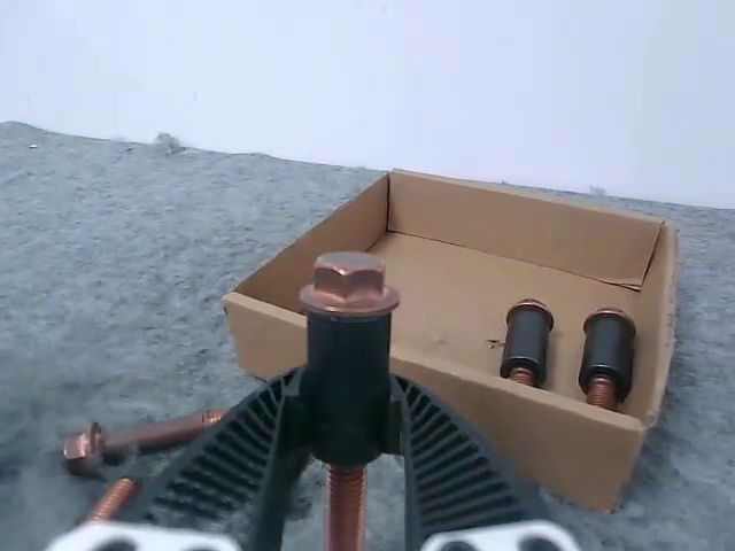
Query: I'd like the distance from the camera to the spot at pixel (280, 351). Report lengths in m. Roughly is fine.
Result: around 0.20m
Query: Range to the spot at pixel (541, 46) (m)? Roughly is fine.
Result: around 0.37m
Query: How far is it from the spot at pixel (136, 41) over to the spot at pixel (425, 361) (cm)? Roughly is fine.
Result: around 45cm
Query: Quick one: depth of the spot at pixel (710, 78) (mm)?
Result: around 345mm
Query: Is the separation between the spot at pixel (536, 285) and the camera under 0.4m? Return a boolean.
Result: true
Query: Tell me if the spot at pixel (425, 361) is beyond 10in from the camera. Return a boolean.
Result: false
